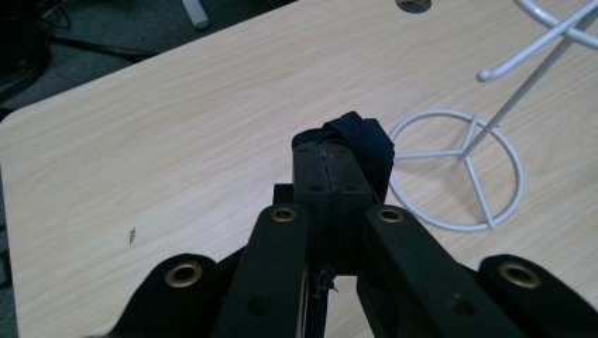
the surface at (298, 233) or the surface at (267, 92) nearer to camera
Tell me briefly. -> The nearer one is the surface at (298, 233).
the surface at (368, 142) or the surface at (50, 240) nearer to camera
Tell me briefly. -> The nearer one is the surface at (368, 142).
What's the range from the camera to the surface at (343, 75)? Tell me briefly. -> 37 cm, roughly.
